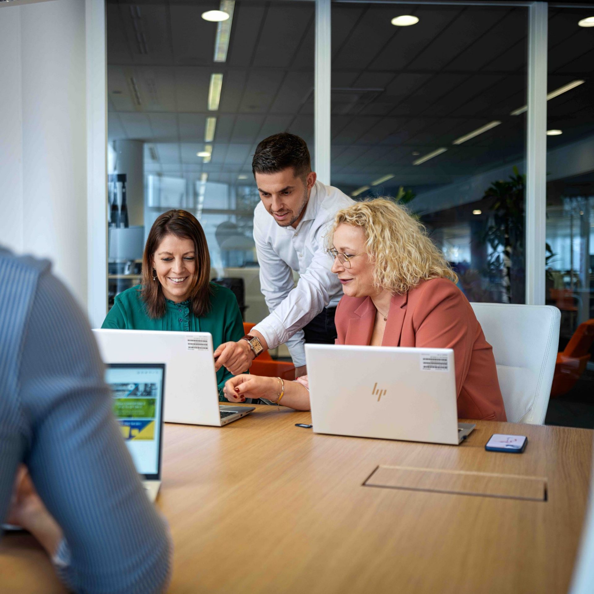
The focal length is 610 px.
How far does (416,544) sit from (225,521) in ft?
1.10

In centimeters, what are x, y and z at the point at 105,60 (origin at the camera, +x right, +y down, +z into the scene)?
(-126, -156, 402)

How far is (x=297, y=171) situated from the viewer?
2707 millimetres

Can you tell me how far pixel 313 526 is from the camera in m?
1.07

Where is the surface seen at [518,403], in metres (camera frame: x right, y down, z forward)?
(0.77, 0.37, 2.11)

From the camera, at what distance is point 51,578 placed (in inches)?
34.3

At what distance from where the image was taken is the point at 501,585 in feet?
2.86

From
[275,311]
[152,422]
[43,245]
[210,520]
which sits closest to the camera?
[210,520]

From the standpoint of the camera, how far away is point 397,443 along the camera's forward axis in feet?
5.24

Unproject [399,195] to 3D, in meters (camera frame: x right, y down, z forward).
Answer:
(0.70, -0.70, 4.18)

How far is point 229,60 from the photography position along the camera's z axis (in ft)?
13.5

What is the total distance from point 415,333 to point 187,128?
8.86ft

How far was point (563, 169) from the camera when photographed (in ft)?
13.9

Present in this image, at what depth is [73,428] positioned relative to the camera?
2.04 feet

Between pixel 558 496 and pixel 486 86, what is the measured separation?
362cm

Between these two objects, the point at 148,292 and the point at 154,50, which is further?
the point at 154,50

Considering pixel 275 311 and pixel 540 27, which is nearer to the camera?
pixel 275 311

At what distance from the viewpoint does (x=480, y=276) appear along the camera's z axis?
427 cm

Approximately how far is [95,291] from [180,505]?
10.4 feet

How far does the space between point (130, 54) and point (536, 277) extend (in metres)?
3.15

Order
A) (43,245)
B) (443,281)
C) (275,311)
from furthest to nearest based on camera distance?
(43,245)
(275,311)
(443,281)

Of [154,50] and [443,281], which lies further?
[154,50]

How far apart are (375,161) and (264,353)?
61.8 inches
